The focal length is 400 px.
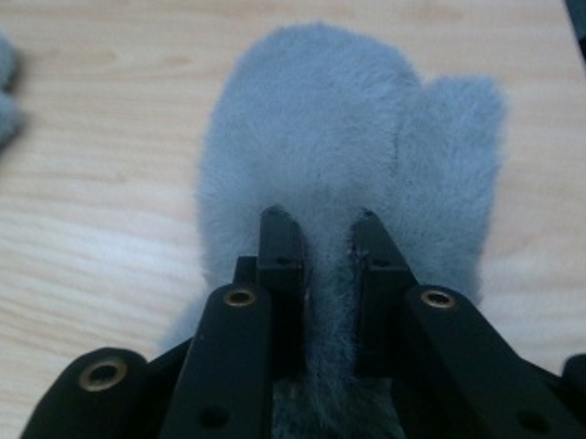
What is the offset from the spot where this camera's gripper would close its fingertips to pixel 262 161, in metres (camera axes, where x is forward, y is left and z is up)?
(0.003, 0.013, 0.025)

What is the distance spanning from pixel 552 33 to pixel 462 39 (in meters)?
0.053

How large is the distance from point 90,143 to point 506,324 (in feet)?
0.698

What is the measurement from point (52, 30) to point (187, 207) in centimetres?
19.2

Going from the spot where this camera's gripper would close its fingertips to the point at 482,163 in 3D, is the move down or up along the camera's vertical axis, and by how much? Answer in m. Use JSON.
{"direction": "up", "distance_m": 0.025}

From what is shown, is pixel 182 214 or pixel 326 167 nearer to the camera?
pixel 326 167

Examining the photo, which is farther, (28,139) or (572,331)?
(28,139)

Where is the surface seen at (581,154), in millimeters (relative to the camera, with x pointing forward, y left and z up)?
(194, -137, 31)

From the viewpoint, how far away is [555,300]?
0.156 m

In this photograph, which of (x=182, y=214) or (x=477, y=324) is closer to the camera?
(x=477, y=324)

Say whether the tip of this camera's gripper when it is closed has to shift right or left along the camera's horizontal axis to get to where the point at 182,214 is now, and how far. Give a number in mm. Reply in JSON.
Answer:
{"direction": "left", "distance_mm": 55}

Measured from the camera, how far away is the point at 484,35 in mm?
245

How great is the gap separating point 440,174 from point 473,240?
21mm

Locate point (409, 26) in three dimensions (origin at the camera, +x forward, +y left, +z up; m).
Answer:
(0.253, -0.073, 0.122)

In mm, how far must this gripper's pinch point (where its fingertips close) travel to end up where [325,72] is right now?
59

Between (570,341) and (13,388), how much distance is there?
20.6 centimetres

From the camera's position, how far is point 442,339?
0.204ft

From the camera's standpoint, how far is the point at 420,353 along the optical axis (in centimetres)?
6.4

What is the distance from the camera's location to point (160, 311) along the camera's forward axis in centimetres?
15.8

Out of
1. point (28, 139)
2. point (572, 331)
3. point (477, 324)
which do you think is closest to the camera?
point (477, 324)

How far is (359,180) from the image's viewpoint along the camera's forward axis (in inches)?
4.09

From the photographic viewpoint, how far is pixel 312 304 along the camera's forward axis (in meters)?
0.089

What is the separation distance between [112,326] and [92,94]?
0.147 metres

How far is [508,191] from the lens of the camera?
18.4cm

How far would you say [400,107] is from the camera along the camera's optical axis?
11.6cm

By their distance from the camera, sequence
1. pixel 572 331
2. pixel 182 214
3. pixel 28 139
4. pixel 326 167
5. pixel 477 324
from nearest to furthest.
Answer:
1. pixel 477 324
2. pixel 326 167
3. pixel 572 331
4. pixel 182 214
5. pixel 28 139

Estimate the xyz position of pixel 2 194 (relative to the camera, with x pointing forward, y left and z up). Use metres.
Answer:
(0.192, 0.146, 0.012)
